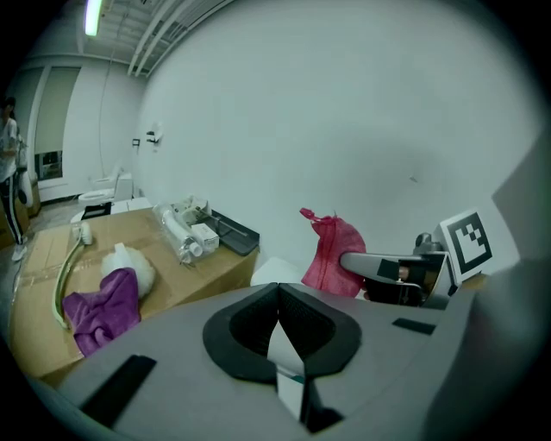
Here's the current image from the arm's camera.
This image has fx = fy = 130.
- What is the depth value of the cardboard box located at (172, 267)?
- About 301mm
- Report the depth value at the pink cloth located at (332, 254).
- About 167mm
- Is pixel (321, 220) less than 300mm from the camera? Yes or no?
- Yes
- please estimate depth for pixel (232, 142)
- About 478mm
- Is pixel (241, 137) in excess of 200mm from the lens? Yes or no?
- Yes
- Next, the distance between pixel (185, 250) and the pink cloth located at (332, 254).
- About 385mm
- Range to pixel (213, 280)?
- About 313mm
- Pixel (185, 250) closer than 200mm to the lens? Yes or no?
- No
